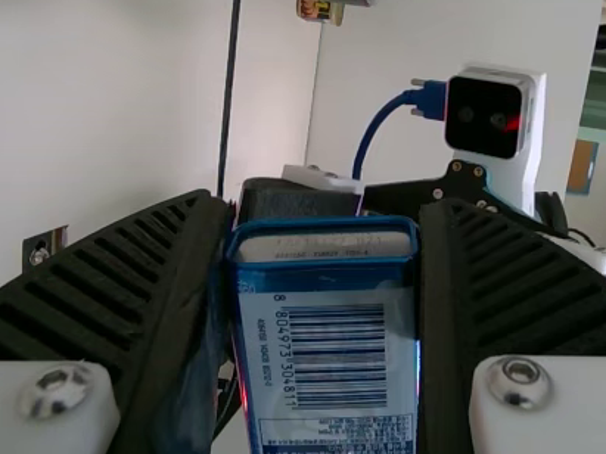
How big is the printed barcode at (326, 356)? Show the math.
Physical size ≈ 1.8 cm
Opposite edges: (292, 358), (385, 355)
Apparent size = √((385 − 292)² + (358 − 355)²) = 93 px
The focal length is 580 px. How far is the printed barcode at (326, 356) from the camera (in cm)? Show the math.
Depth = focal length × physical size / apparent size = 580 × 1.8 / 93 = 11.2 cm
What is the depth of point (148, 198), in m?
0.467
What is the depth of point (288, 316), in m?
0.110
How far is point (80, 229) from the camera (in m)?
0.393
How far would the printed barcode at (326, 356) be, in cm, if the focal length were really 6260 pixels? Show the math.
Depth = focal length × physical size / apparent size = 6260 × 1.8 / 93 = 121.2 cm
